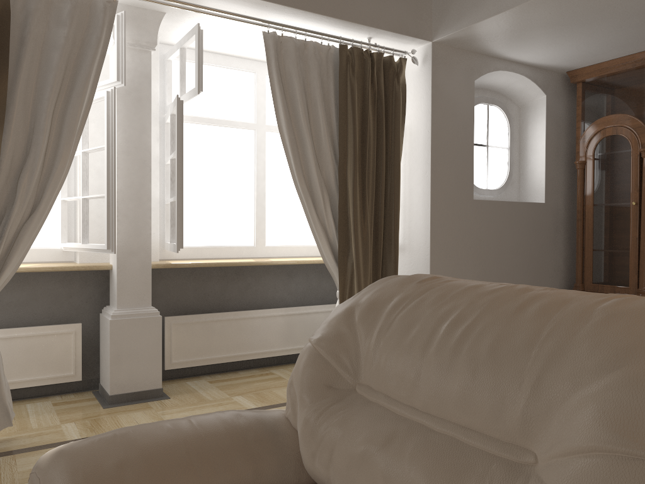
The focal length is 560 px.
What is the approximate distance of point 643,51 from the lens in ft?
13.0

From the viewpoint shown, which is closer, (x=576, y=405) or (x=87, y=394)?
(x=576, y=405)

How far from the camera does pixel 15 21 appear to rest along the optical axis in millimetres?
2661

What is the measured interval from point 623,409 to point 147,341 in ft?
9.76

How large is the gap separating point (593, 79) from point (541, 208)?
1068mm

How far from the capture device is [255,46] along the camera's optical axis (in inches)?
154

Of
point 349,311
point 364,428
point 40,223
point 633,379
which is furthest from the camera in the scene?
point 40,223

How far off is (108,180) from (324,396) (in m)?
2.28

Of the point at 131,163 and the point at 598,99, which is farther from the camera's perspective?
the point at 598,99

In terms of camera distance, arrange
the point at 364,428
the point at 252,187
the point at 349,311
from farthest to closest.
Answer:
the point at 252,187
the point at 349,311
the point at 364,428

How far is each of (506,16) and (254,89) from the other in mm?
1846

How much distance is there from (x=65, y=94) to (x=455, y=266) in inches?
105

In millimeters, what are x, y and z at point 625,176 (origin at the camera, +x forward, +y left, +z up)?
(4131, -2238, 487)

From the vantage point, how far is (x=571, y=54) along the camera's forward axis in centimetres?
405

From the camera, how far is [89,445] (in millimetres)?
1173

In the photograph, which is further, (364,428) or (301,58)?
(301,58)

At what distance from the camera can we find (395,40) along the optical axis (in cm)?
376

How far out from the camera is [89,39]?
9.34 feet

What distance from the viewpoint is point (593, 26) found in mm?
3492

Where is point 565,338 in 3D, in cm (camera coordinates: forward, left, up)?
(88, -38, -15)

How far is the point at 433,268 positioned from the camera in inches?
151

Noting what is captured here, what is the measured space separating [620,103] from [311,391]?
3.92 meters

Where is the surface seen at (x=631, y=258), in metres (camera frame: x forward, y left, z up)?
(4.09, -2.26, -0.12)
